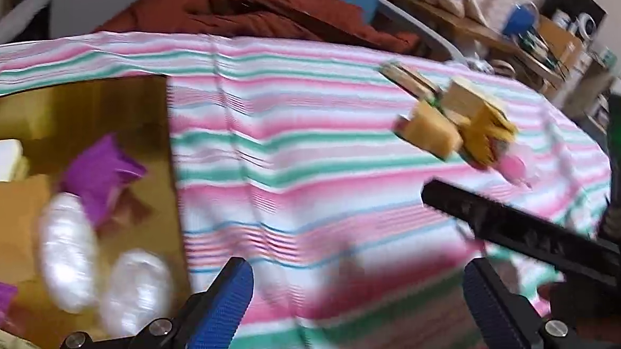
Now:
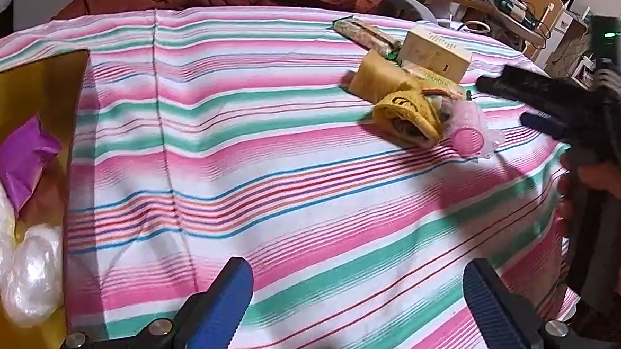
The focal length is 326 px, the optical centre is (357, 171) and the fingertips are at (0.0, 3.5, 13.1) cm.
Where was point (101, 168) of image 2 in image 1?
[184, 194]
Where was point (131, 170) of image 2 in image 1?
[216, 200]
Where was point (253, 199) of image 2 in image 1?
[334, 234]
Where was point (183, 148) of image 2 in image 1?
[263, 182]
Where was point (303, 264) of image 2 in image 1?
[374, 293]
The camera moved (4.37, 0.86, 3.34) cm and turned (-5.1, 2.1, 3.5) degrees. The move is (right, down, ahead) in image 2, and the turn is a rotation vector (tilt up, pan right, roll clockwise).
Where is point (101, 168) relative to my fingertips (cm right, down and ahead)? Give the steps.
In image 1: (184, 194)
Lens distortion: too large to triangulate
Estimated depth ≈ 17.3 cm
Right of the camera ≈ -17.5 cm
Down from the camera ≈ -0.2 cm
From the fingertips = (right, down, depth) - fingertips = (-17.5, -0.2, 17.3) - (0.0, 3.5, 13.1) = (-17.5, -3.7, 4.2) cm
Between the fingers? no
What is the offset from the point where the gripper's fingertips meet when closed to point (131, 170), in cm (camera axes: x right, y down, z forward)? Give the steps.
In image 1: (216, 200)
Lens distortion: too large to triangulate
Estimated depth ≈ 18.0 cm
Right of the camera ≈ -15.0 cm
Down from the camera ≈ -0.1 cm
From the fingertips = (right, down, depth) - fingertips = (-15.0, -0.1, 18.0) - (0.0, 3.5, 13.1) = (-15.0, -3.6, 4.9) cm
Between the fingers? no
